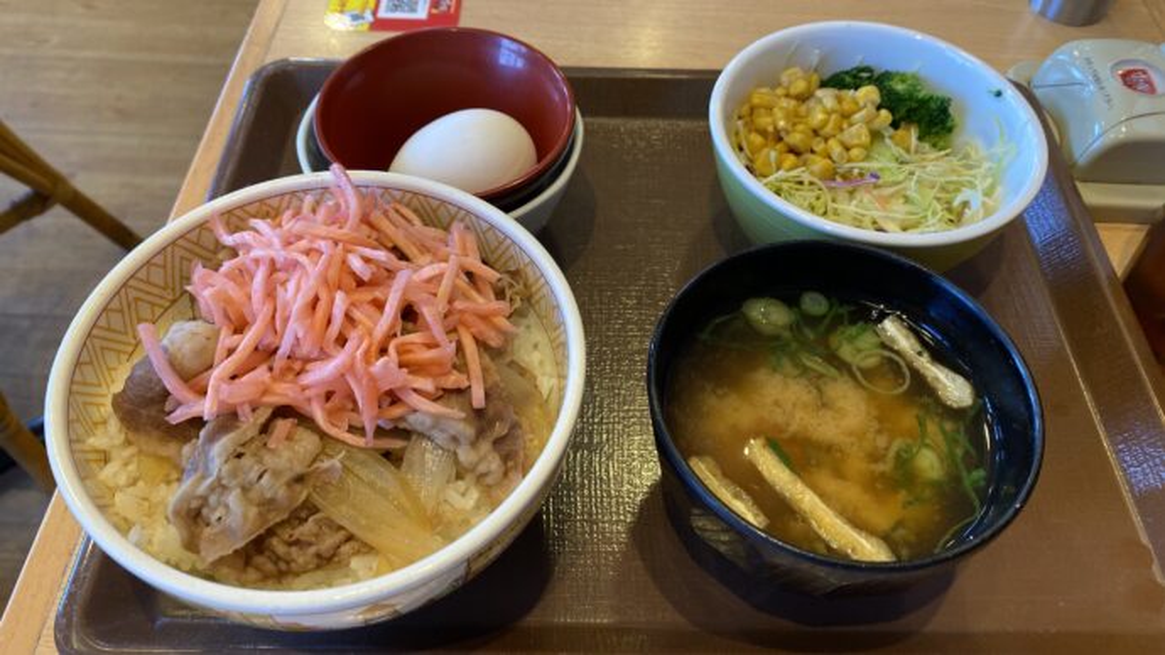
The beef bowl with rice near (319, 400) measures 0.151 metres across.
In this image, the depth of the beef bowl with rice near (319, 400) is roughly 0.294 metres.
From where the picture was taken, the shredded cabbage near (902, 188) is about 0.400 metres away.
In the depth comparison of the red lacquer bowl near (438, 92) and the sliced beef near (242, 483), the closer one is the sliced beef.
